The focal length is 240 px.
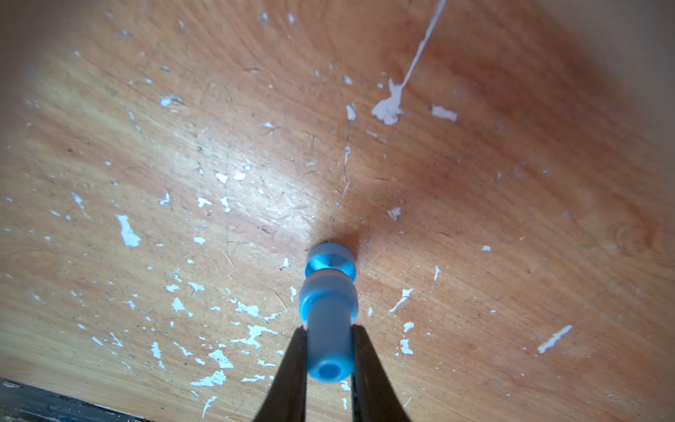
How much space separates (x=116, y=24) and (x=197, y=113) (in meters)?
0.034

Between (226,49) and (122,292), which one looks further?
(122,292)

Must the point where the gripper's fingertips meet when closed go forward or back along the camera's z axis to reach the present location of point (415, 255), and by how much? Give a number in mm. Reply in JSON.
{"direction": "forward", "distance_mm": 25}

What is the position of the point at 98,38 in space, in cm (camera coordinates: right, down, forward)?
(-8.0, -5.4, 8.2)

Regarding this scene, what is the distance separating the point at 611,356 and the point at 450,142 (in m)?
0.184

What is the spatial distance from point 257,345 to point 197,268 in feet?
0.231

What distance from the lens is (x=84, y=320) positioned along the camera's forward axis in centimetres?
16.2

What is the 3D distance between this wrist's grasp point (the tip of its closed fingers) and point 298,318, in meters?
0.059

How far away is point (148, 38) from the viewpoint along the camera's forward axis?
8.1cm

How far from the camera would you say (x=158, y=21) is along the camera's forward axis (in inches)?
3.09

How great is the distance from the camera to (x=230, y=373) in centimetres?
18.5

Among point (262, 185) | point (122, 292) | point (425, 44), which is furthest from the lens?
point (122, 292)

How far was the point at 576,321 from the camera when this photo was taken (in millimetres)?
137

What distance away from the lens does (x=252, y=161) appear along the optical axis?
0.100 meters

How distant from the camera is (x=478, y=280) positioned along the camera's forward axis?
0.413 feet

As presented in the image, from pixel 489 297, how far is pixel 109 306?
234mm

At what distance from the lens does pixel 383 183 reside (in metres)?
0.102

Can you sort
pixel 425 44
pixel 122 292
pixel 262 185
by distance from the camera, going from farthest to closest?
pixel 122 292, pixel 262 185, pixel 425 44

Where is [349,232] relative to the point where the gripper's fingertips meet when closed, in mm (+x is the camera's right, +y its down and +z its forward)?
(9, -38, 20)

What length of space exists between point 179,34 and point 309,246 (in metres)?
0.093

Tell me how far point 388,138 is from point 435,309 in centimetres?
10.1

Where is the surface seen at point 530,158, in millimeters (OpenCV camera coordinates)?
(80, -18, 94)

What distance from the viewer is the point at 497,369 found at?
165mm

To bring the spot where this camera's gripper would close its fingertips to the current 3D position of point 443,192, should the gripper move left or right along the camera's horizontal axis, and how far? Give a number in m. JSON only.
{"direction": "right", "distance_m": 0.048}

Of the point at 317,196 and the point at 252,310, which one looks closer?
the point at 317,196

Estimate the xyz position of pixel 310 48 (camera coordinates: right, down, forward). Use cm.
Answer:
(-0.7, -4.9, 8.0)
